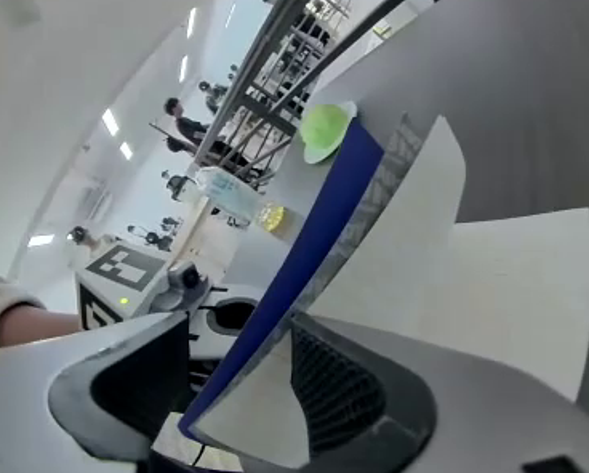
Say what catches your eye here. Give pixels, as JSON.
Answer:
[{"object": "white pages", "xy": [496, 276]}]

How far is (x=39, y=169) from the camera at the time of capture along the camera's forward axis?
5.104 ft

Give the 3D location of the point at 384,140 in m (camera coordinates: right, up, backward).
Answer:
(0.147, 0.145, -0.362)

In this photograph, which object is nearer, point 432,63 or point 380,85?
point 432,63

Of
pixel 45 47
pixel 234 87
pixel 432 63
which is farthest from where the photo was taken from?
pixel 45 47

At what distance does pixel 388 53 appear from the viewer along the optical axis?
0.44 m

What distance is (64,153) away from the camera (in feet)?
5.59

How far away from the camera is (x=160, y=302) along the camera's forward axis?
17.6 cm

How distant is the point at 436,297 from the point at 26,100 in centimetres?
339.1

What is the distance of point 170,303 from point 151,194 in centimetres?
652.1

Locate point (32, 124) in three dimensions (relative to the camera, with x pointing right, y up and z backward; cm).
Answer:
(-268.1, 109.8, -141.0)

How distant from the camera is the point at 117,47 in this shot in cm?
175.3

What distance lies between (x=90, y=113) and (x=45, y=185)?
0.94m

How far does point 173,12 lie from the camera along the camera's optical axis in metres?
2.01

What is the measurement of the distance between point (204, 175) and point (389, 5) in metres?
0.64

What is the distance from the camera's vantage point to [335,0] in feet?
11.70

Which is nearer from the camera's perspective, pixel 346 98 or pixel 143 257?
pixel 143 257

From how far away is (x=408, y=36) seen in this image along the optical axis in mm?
392
